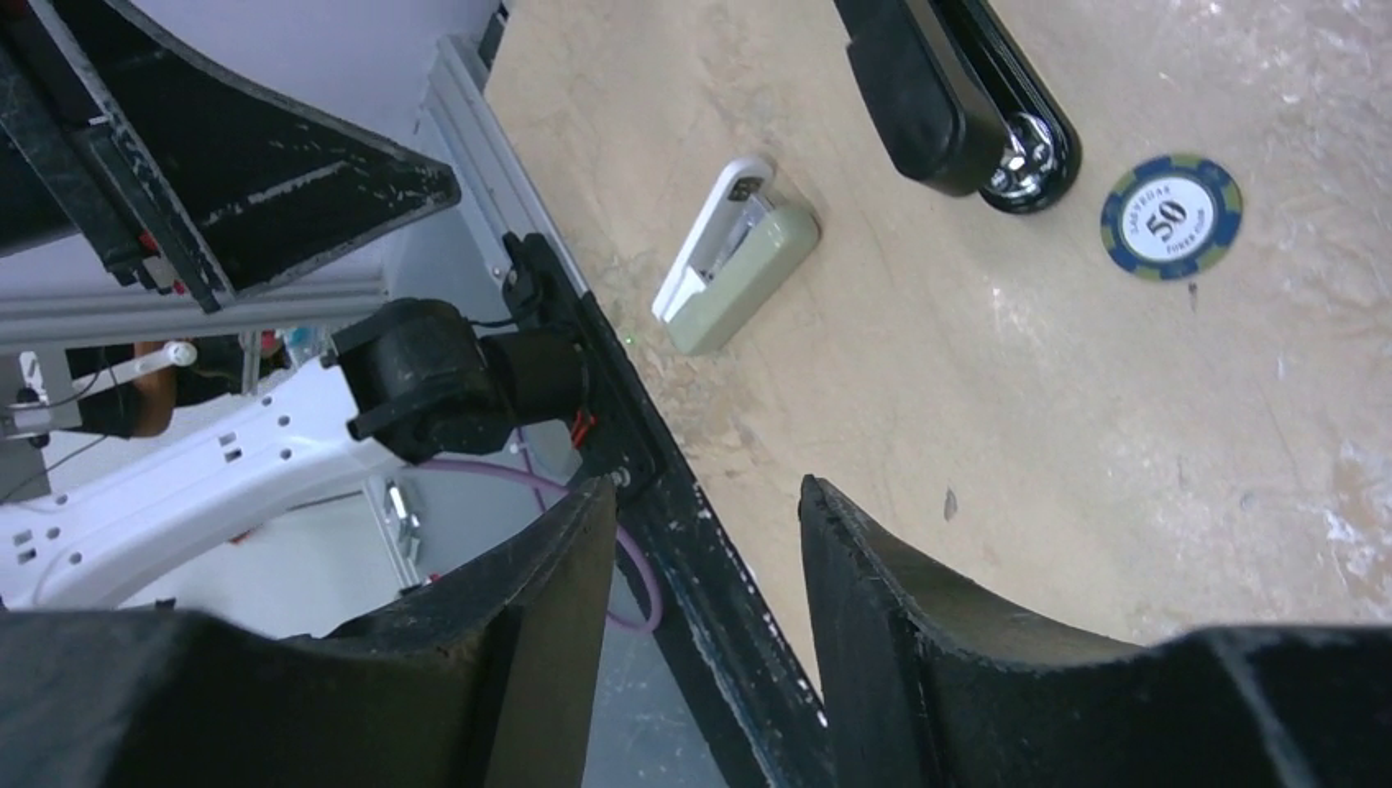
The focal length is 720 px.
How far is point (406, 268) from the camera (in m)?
0.691
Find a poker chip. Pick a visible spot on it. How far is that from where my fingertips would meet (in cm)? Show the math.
Where the fingertips would meet: at (700, 530), depth ≈ 14.8 cm
Poker chip: at (1172, 209), depth ≈ 22.8 cm
Forward = object depth − fingertip depth = 22.8 − 14.8 = 8.0 cm
Right of the fingertips ≈ 15.2 cm
Down from the fingertips ≈ -8.9 cm
Straight-line distance = √(forward² + right² + down²) = √(8.0² + 15.2² + (-8.9)²) = 19.3 cm
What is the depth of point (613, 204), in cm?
44.6
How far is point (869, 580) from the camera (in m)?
0.091
